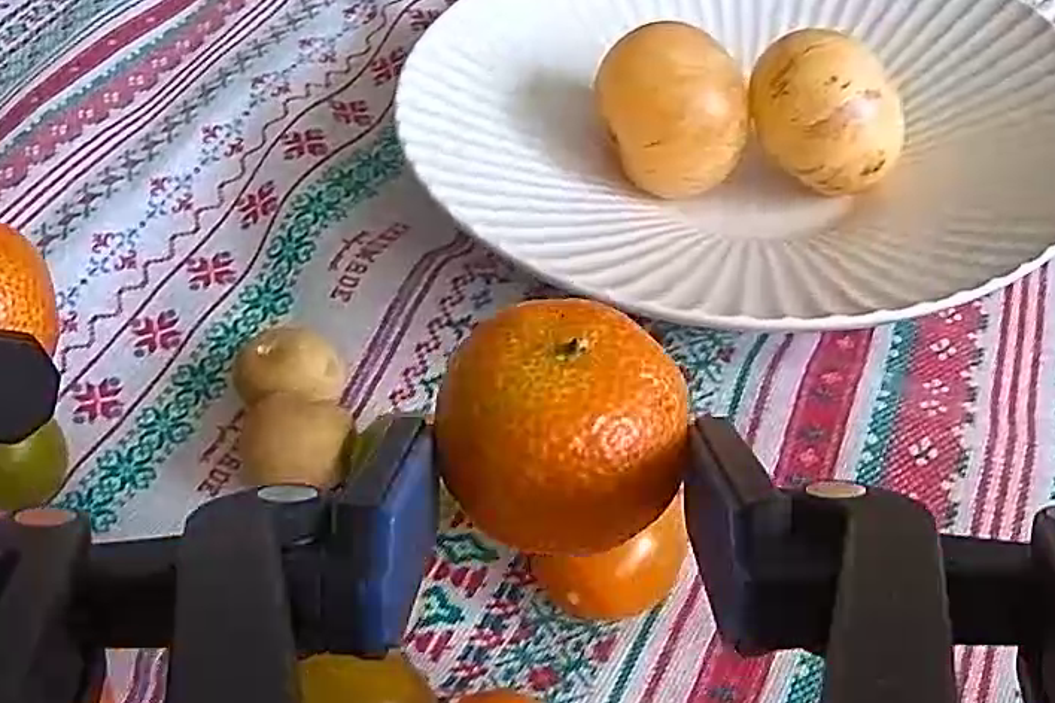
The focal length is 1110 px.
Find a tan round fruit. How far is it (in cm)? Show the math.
Position in the image: (662, 93)
Edges: (641, 27), (709, 188)
Apparent size = sqrt((709 - 641)**2 + (188 - 27)**2) = 175 px
True size ~ 5.0 cm
Depth = focal length * true size / apparent size = 1110 * 5.0 / 175 = 31.7 cm
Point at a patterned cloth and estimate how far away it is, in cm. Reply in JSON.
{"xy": [175, 99], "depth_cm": 39.5}
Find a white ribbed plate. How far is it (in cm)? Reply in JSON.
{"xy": [1011, 133], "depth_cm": 31.2}
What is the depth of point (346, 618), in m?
0.099
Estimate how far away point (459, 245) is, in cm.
32.8
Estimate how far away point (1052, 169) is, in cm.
28.7
